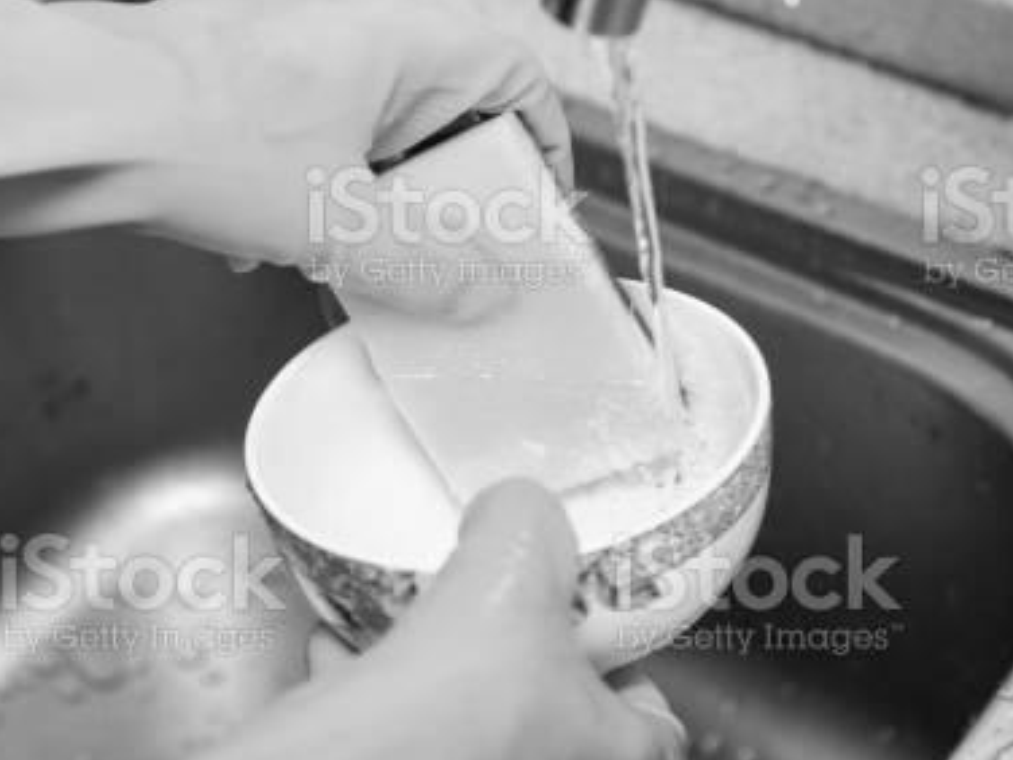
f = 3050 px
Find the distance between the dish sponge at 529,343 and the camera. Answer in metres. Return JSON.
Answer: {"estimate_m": 0.750}
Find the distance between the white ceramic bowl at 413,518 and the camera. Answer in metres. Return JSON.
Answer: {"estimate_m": 0.789}
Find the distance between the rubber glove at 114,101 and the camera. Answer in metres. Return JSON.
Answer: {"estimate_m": 0.727}
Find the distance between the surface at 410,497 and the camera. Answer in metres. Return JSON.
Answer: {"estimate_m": 0.793}
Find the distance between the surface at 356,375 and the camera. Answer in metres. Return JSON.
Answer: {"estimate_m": 0.798}
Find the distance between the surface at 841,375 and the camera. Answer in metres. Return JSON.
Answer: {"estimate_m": 0.843}
